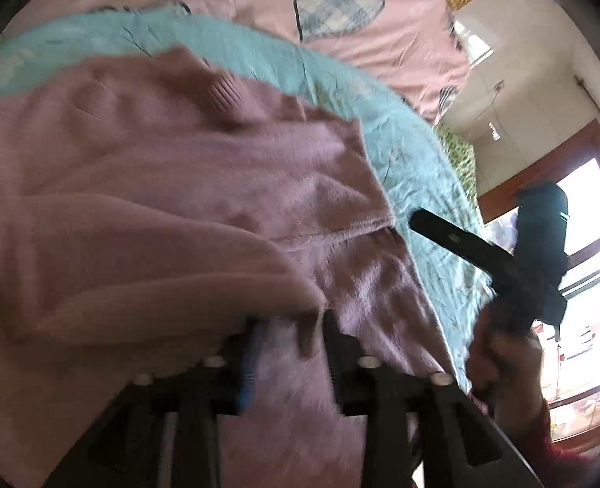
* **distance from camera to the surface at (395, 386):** 6.3 centimetres
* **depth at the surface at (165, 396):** 5.9 centimetres
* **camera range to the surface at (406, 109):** 50.2 centimetres
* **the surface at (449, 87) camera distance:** 60.7 centimetres
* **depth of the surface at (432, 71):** 53.5 centimetres
